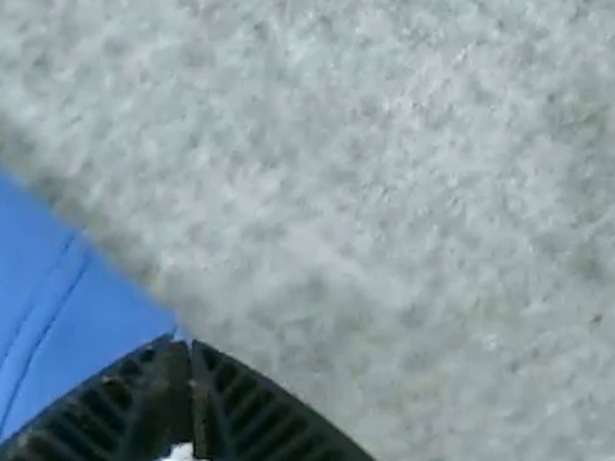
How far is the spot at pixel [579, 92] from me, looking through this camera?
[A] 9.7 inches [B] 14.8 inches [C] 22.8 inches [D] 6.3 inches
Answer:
D
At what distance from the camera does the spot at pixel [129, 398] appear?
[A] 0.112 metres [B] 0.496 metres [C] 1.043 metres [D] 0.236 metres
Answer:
A
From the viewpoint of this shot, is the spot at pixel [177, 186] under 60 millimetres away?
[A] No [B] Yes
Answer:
A
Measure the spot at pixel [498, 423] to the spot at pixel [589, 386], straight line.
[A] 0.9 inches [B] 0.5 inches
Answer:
A
